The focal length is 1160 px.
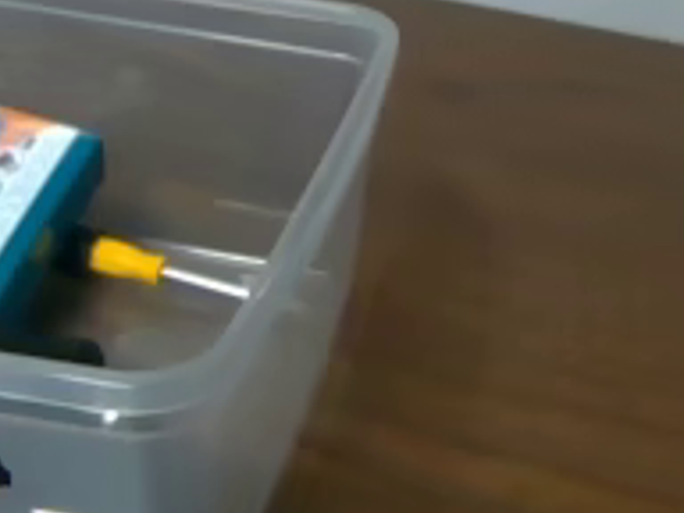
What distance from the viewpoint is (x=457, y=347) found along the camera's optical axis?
15.21 inches

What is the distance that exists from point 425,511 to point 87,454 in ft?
0.40

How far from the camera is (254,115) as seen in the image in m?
0.38

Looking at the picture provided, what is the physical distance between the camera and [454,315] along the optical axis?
1.316 feet

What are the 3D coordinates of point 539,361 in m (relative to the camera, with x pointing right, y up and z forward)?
(0.066, -0.035, 0.382)

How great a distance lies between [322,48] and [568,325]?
12.7 cm

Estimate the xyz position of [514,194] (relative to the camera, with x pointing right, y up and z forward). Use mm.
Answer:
(71, 25, 466)

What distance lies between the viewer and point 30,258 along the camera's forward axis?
0.36m

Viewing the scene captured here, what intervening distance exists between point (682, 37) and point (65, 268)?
0.35 m

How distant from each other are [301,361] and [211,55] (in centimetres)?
10.7

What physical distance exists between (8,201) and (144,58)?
6.0 centimetres

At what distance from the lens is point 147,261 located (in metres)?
0.39

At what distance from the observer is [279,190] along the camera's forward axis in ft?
1.28

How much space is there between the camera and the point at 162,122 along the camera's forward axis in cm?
38.9

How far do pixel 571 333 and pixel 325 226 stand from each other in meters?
0.15

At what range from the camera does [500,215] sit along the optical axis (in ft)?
1.49

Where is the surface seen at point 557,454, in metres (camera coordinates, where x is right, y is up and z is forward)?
(0.066, -0.059, 0.347)

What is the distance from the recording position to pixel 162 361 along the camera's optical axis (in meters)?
0.37
